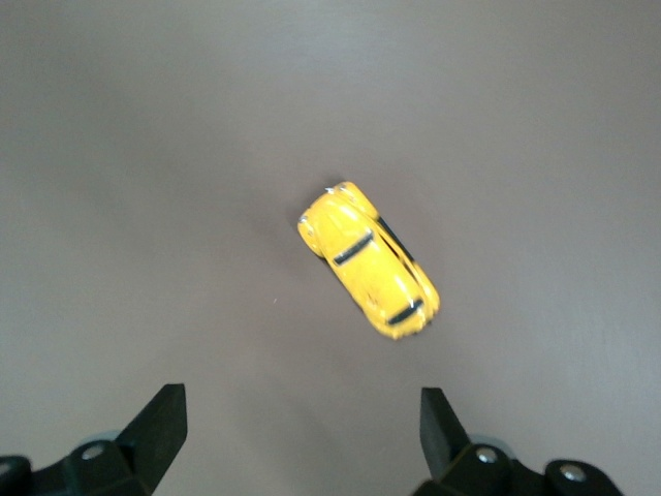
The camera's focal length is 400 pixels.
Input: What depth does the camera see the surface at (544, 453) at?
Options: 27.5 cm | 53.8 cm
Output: 27.5 cm
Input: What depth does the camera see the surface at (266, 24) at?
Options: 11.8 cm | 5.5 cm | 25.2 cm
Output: 25.2 cm
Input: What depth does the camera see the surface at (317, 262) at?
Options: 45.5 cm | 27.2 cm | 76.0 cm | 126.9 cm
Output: 27.2 cm
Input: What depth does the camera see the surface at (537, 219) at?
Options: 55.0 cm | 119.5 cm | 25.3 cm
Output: 25.3 cm
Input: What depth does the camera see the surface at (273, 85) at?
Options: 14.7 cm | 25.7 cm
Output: 25.7 cm
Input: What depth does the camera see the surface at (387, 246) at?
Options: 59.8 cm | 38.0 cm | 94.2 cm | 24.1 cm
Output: 24.1 cm
